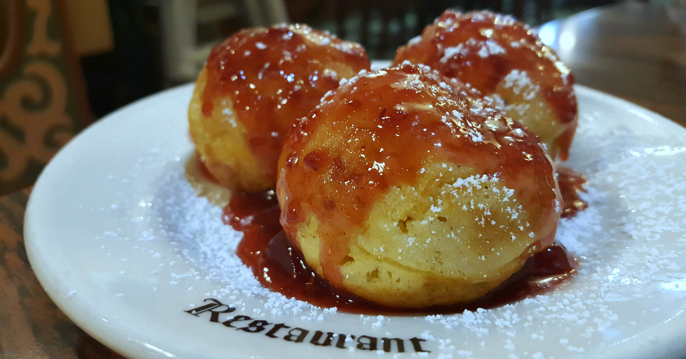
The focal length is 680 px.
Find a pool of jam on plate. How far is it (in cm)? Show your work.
Location: (320, 292)
Edges: (238, 248), (570, 276)
Size in pixels = √((570 − 238)² + (276 − 248)²) = 333 px
Physical size ≈ 6.3 cm
Depth = focal length × physical size / size in pixels = 680 × 6.3 / 333 = 12.9 cm
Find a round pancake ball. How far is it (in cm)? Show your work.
Location: (414, 190)
Edges: (280, 167), (558, 215)
Size in pixels = √((558 − 280)² + (215 − 167)²) = 282 px
Physical size ≈ 4.8 cm
Depth = focal length × physical size / size in pixels = 680 × 4.8 / 282 = 11.6 cm
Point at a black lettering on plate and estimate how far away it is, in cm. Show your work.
Location: (302, 332)
Edges: (186, 310), (429, 351)
Size in pixels = √((429 − 186)² + (351 − 310)²) = 246 px
Physical size ≈ 3.8 cm
Depth = focal length × physical size / size in pixels = 680 × 3.8 / 246 = 10.5 cm
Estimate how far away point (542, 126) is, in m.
0.157
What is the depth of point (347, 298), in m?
0.121
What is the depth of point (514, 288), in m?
0.121
